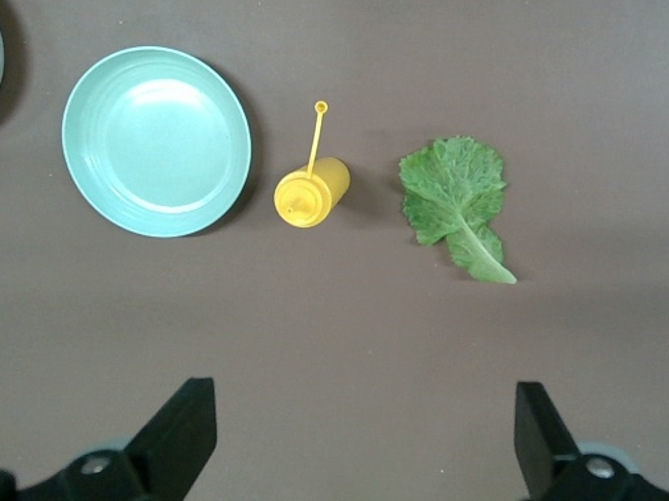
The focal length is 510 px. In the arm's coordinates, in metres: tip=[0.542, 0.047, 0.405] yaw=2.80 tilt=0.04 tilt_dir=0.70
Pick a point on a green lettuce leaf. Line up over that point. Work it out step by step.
Green lettuce leaf: at (454, 197)
Going straight down, the gripper lands at: (397, 207)
Gap right in the picture: about 0.060 m
Gap up in the picture: about 0.013 m
Picture right, in the arm's axes = (cos(yaw), sin(yaw)) = (cos(2.80), sin(2.80)) = (-0.942, 0.335)
Picture up, in the arm's axes = (-sin(yaw), cos(yaw)) = (-0.335, -0.942)
Move = gap right * picture right + gap up * picture up = 0.060 * (-0.942, 0.335) + 0.013 * (-0.335, -0.942) = (-0.061, 0.008) m
Goal = tip + move = (0.542, 0.047) + (-0.061, 0.008) = (0.481, 0.055) m
Length of the move = sqrt((-0.061)^2 + 0.008^2) = 0.062 m
Lined up to begin with (within 0.02 m)? 0.062 >= 0.02, so no
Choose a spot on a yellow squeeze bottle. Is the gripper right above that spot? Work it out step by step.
Yellow squeeze bottle: at (311, 192)
Going straight down, the gripper lands at: (397, 207)
Gap right in the picture: about -0.066 m
Gap up in the picture: about 0.035 m
Picture right, in the arm's axes = (cos(yaw), sin(yaw)) = (cos(2.80), sin(2.80)) = (-0.942, 0.335)
Picture up, in the arm's axes = (-sin(yaw), cos(yaw)) = (-0.335, -0.942)
Move = gap right * picture right + gap up * picture up = -0.066 * (-0.942, 0.335) + 0.035 * (-0.335, -0.942) = (0.050, -0.055) m
Goal = tip + move = (0.542, 0.047) + (0.050, -0.055) = (0.592, -0.008) m
Length of the move = sqrt(0.050^2 + (-0.055)^2) = 0.074 m
Lined up (within 0.02 m)? 0.074 >= 0.02, so no
